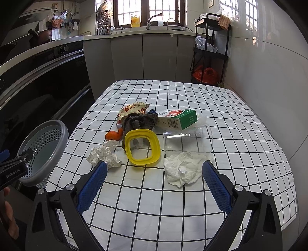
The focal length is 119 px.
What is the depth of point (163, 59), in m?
1.070
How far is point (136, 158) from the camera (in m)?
0.249
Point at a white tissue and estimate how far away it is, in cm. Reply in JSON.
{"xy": [183, 170], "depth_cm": 19.1}
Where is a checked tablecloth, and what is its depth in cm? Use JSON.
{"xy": [173, 202], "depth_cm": 17.6}
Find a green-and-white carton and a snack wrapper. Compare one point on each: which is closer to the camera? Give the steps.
Green-and-white carton: at (179, 118), depth ≈ 21.8 cm
Snack wrapper: at (133, 109), depth ≈ 32.6 cm
Compare the depths: 21.8 < 32.6
Closer: green-and-white carton
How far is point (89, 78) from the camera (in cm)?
77.6
